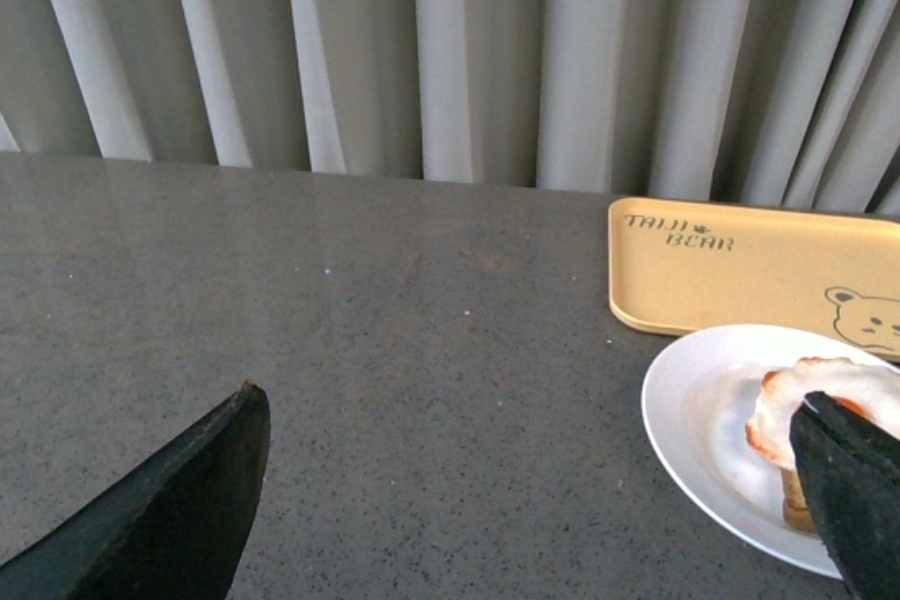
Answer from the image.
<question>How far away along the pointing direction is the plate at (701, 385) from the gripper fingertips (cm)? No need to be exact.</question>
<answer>26 cm along the approach axis.</answer>
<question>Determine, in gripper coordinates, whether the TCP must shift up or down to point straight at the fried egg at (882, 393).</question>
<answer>The gripper should go down.</answer>
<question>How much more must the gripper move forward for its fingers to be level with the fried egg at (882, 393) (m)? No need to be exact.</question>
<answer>Approx. 0.21 m.</answer>
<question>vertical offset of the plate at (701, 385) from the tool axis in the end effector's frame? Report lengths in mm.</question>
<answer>It's 214 mm down.</answer>
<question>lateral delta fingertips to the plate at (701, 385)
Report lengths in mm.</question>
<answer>149 mm right or so.</answer>
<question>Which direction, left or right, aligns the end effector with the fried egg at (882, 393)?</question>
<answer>Right for the fried egg at (882, 393).</answer>
